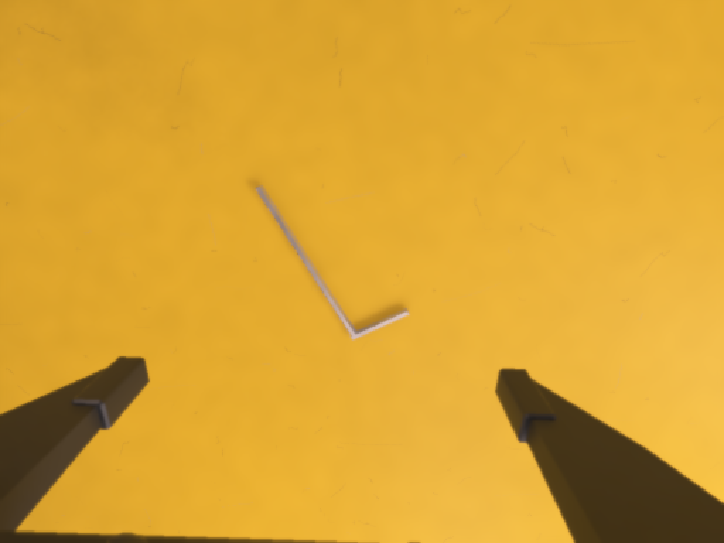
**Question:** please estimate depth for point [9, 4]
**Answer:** roughly 13.2 cm

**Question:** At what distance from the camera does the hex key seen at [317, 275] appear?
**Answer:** roughly 16.5 cm

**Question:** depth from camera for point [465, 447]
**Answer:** roughly 20.4 cm

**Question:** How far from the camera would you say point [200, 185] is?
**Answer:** roughly 15.4 cm

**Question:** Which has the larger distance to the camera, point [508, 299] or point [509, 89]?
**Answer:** point [508, 299]

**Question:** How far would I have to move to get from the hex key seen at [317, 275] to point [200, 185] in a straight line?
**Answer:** roughly 6.1 cm

